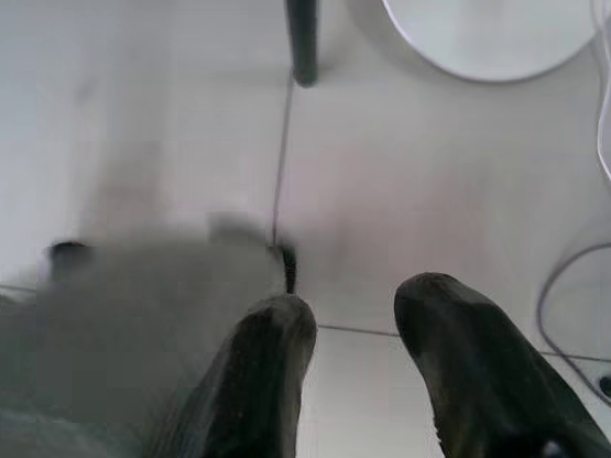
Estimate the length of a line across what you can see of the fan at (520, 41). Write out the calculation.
Real size ≈ 24.6 cm
Endpoints: (404, 41), (589, 41)
Apparent size = 589 − 404 = 185 px
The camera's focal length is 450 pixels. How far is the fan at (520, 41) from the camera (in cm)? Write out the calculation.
Distance = focal length × real size ÷ apparent size = 450 × 24.6 ÷ 185 = 59.8 cm
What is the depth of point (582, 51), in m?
0.592
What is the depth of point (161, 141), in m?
0.583
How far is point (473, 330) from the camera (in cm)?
7.0
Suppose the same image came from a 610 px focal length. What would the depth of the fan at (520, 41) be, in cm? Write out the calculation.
Distance = focal length × real size ÷ apparent size = 610 × 24.6 ÷ 185 = 81.1 cm
